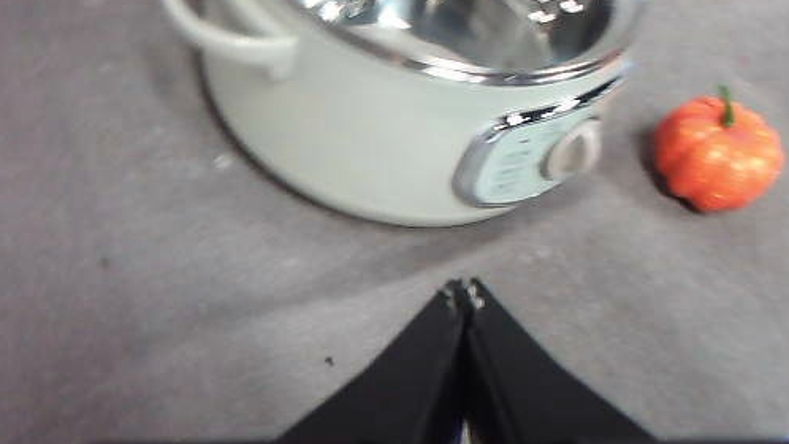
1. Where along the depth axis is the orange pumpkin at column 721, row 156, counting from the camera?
47.2 cm
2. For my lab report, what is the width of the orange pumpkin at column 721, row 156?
8.0 cm
